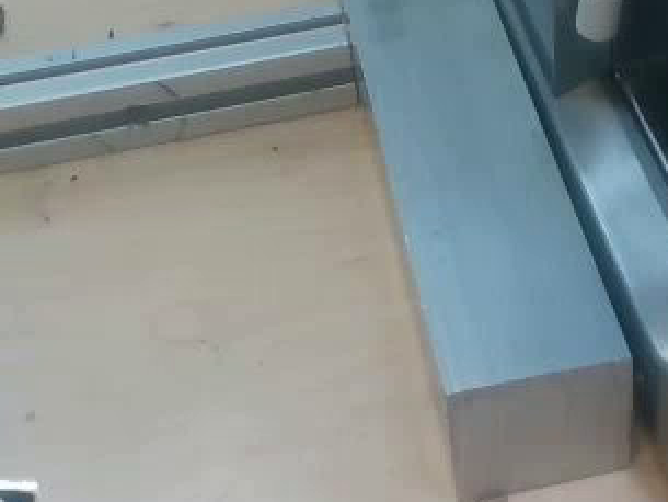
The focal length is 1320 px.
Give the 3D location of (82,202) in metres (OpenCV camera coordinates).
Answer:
(-0.089, -0.017, 0.485)

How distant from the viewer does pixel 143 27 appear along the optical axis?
54.8 cm

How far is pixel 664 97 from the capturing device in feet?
1.31

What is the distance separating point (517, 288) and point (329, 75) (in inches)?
6.25

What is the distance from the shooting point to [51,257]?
1.537ft

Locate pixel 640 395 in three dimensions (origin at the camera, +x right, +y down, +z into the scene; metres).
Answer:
(0.084, 0.040, 0.357)

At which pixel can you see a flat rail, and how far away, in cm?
[40,104], 48.2 cm

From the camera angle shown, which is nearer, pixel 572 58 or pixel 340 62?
pixel 572 58

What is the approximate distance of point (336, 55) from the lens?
48.2 centimetres

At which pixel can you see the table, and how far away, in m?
(193, 389), 0.419 m

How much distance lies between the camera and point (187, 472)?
1.301 ft

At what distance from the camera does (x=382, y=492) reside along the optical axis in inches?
15.00

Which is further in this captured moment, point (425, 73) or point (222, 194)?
point (222, 194)

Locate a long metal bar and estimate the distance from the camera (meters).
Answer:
(456, 191), 0.390 meters

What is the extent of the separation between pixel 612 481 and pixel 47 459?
0.17 metres

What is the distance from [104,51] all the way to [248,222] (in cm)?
8.7

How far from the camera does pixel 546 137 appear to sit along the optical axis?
402mm

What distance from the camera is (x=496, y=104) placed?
414 millimetres

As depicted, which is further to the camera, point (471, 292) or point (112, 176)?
point (112, 176)

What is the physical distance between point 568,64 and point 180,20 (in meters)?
0.20
